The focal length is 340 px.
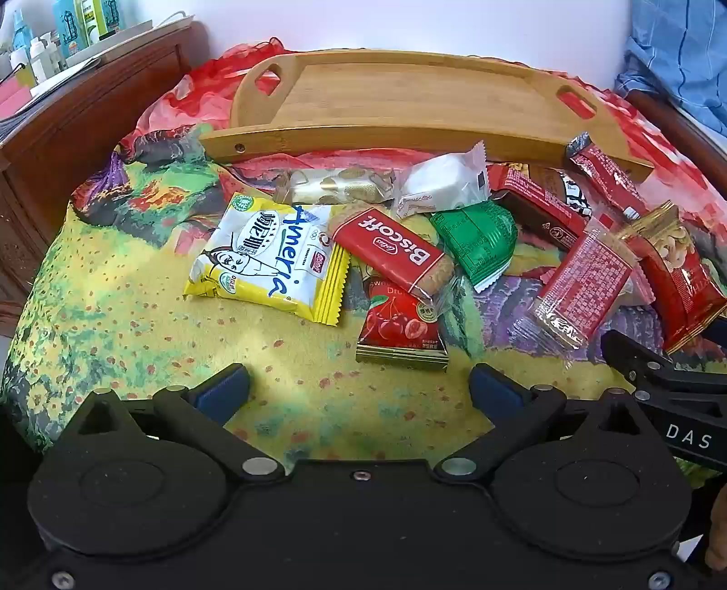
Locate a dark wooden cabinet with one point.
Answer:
[90,122]

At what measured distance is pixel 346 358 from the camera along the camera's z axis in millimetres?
150

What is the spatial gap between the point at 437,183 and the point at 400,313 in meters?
0.086

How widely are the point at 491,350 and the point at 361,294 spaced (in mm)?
69

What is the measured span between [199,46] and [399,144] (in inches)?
25.48

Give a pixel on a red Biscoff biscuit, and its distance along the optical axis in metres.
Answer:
(390, 250), 0.160 metres

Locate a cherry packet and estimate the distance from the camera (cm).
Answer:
[400,331], 14.5 cm

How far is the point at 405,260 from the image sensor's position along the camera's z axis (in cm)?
15.7

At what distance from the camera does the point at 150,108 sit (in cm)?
37.9

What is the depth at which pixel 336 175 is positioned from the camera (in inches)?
7.72

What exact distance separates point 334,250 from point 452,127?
0.408ft

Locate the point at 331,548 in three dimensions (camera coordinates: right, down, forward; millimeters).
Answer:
(-5, 40, 40)

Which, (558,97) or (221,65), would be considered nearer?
(558,97)

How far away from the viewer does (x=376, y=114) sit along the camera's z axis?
0.855 ft

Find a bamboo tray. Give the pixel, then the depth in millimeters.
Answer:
[409, 131], 210 millimeters

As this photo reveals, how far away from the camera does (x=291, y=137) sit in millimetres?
215

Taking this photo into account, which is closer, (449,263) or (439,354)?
(439,354)

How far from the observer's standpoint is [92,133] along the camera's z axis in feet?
0.965

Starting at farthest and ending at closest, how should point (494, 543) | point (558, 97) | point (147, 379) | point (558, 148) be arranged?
1. point (558, 97)
2. point (558, 148)
3. point (147, 379)
4. point (494, 543)

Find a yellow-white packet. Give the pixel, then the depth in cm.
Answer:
(267,258), 16.3 cm

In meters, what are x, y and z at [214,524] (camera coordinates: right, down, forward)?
(-0.024, 0.039, 0.041)

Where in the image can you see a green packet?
(478, 236)

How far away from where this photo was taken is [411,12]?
0.500 meters
